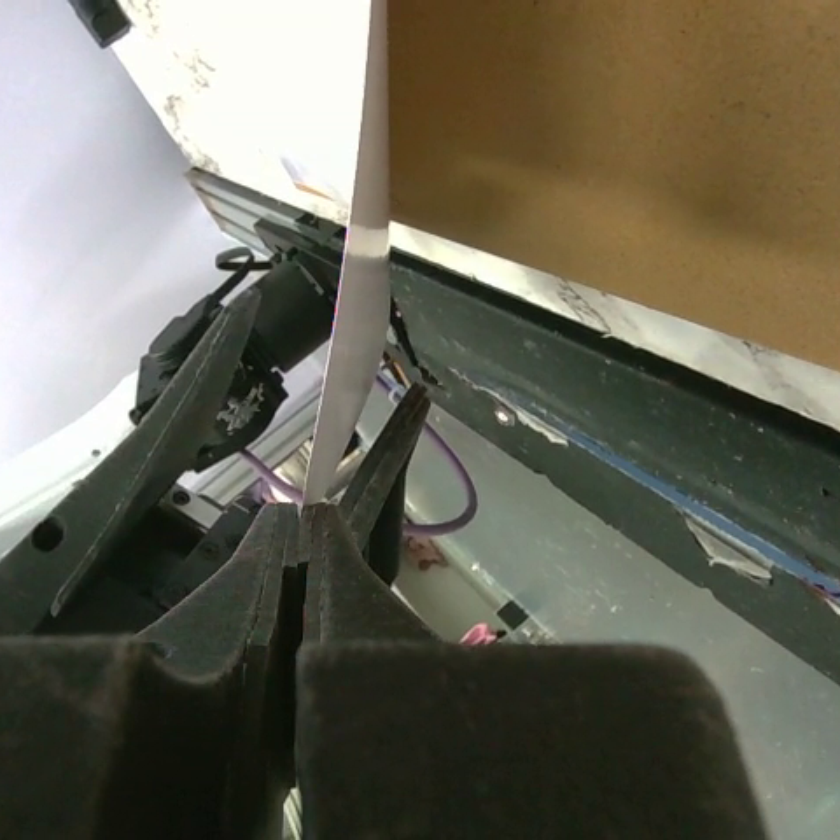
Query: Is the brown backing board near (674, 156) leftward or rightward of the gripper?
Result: From what I can see, right.
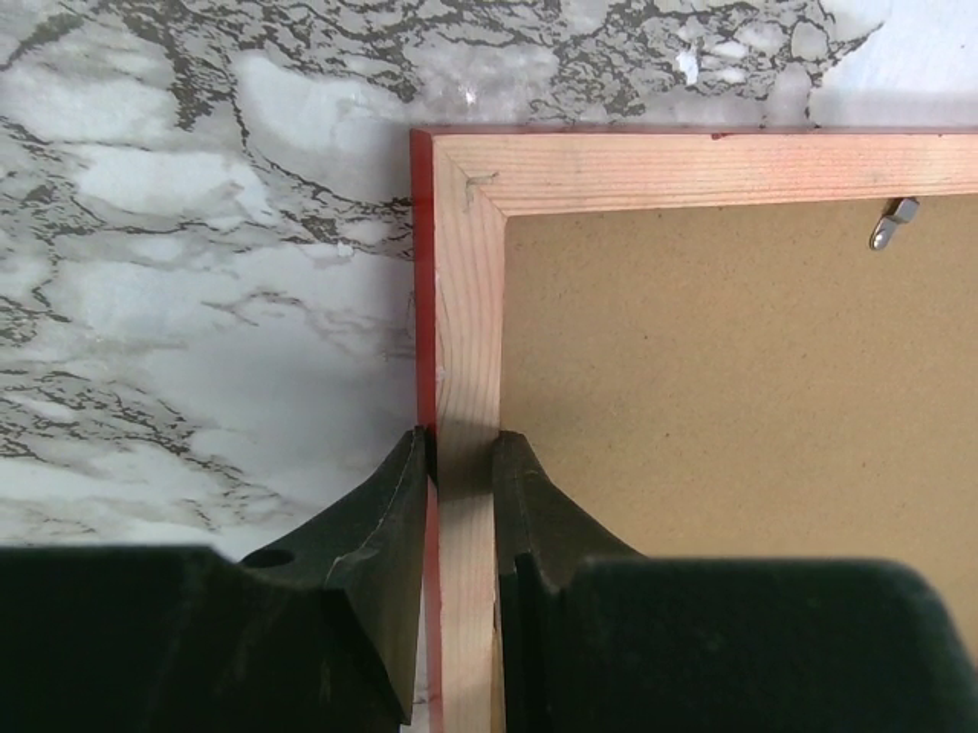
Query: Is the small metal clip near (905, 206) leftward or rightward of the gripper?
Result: From what I can see, right.
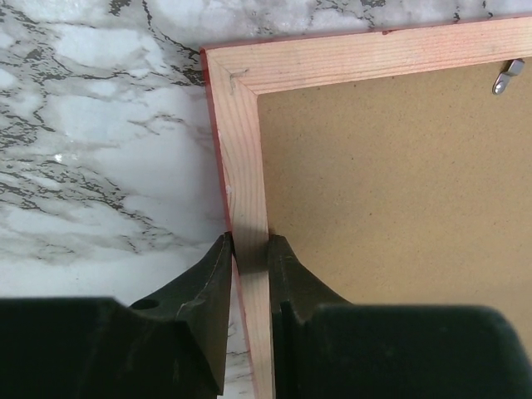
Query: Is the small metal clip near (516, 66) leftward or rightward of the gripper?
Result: From what I can see, right.
